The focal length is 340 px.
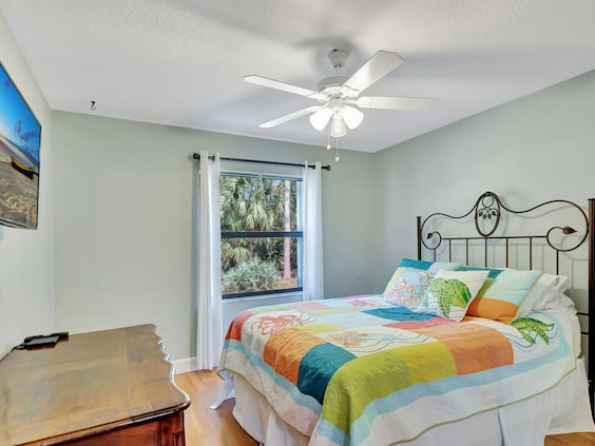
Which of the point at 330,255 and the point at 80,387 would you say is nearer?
the point at 80,387

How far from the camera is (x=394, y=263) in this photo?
161 inches

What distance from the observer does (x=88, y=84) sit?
2461mm

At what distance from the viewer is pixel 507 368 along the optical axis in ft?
6.05

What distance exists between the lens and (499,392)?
178 cm

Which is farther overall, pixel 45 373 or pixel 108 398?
pixel 45 373

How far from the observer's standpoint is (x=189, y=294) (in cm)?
337

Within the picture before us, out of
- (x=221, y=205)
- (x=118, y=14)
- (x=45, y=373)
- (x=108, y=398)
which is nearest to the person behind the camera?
(x=108, y=398)

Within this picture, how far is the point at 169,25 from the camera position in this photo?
1.80 m

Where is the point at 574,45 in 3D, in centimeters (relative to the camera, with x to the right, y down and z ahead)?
(163, -104, 198)

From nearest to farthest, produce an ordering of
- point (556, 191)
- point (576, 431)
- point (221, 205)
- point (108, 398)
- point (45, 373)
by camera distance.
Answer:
1. point (108, 398)
2. point (45, 373)
3. point (576, 431)
4. point (556, 191)
5. point (221, 205)

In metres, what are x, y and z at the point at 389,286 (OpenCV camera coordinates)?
(0.83, 0.57, 3.05)

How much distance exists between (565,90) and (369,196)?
7.51 ft

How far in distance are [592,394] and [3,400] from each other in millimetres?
3171

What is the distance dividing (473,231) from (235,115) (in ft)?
7.96

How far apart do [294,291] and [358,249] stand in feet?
3.25

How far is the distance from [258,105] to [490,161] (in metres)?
2.08

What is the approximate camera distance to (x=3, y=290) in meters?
1.65

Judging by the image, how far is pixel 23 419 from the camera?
1.03 meters

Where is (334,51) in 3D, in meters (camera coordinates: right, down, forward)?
(0.22, -0.99, 1.98)

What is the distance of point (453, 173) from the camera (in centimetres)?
335

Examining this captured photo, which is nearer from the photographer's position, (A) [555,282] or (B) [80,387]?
(B) [80,387]

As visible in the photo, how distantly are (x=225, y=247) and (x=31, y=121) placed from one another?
208 centimetres
